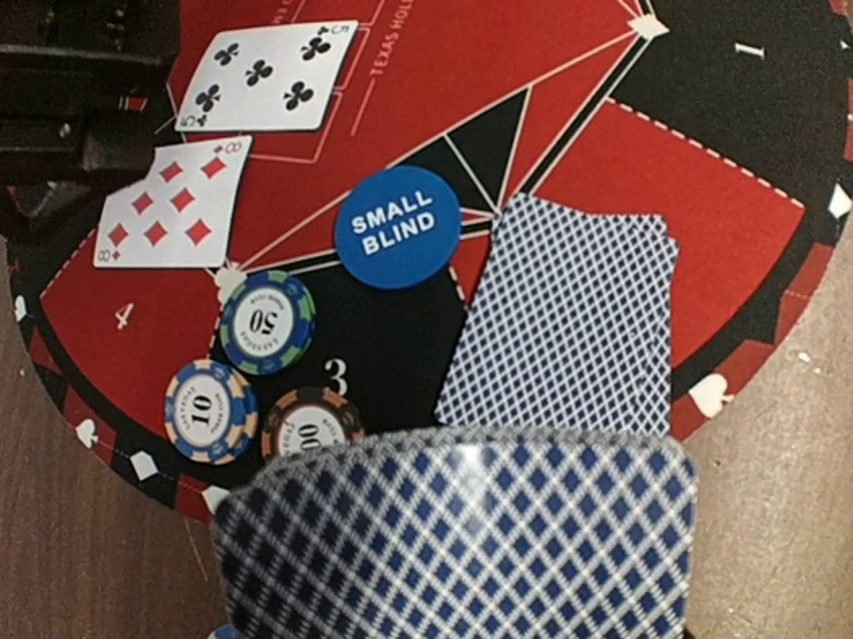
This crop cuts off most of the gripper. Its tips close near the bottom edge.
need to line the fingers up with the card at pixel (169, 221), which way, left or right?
left
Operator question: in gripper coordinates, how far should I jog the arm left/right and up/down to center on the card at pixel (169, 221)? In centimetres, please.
left: 14.2; up: 4.4
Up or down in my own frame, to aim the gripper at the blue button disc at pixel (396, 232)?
up
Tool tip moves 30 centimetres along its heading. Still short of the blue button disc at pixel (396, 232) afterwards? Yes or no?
no
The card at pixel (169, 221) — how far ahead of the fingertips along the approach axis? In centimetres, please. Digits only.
15.3
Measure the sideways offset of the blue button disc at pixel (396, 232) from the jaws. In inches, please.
left: 1.3
